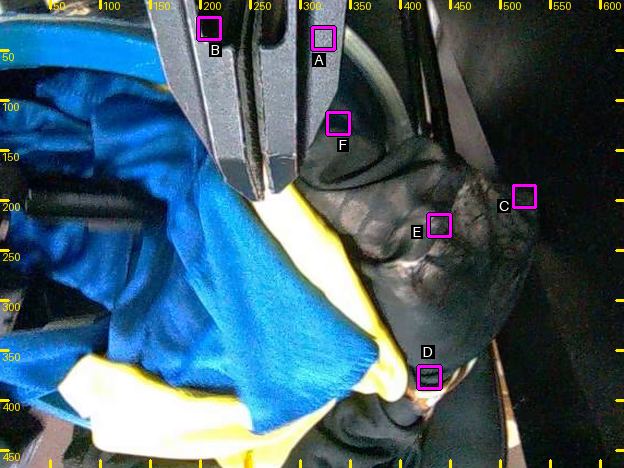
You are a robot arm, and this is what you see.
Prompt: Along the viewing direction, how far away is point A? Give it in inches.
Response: Point A has a depth from the camera of 2.7 inches.

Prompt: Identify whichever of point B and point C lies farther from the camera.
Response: Between point C and point B, the one that lies farther from the camera is point C.

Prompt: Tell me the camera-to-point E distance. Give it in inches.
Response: The distance between the lens and point E is 6.1 inches.

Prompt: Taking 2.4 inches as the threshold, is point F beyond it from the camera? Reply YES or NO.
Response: YES.

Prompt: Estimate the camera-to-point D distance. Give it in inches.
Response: The distance between the lens and point D is 8.3 inches.

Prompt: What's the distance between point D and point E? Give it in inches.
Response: Point D and point E are 3.6 inches apart.

